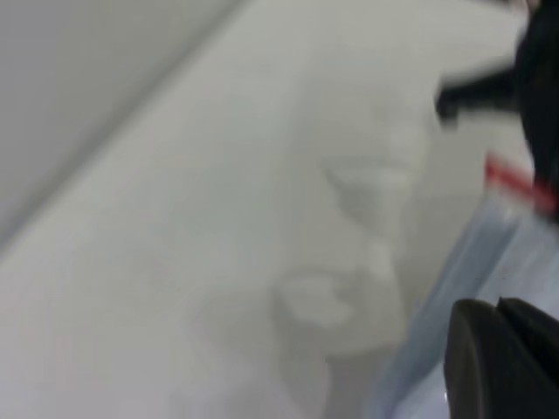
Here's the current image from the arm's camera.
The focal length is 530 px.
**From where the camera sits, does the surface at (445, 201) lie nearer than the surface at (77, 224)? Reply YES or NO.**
NO

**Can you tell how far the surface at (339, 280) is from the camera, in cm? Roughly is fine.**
34 centimetres

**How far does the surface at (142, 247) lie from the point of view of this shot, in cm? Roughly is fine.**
33 centimetres

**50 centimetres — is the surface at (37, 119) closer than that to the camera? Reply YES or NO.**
YES

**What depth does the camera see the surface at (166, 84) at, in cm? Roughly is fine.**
45 centimetres

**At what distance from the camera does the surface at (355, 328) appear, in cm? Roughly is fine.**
31 centimetres

